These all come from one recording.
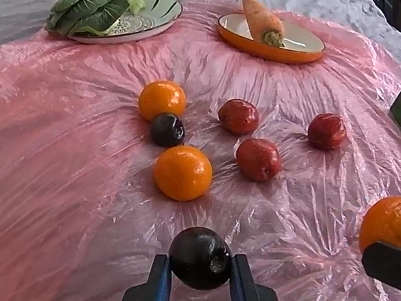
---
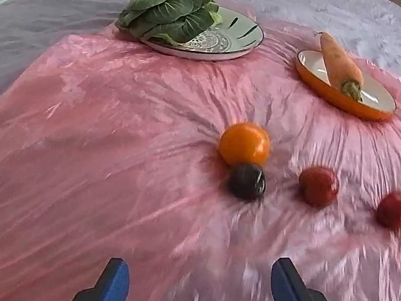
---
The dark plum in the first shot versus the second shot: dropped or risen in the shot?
Dropped.

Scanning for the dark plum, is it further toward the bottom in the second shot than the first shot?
No.

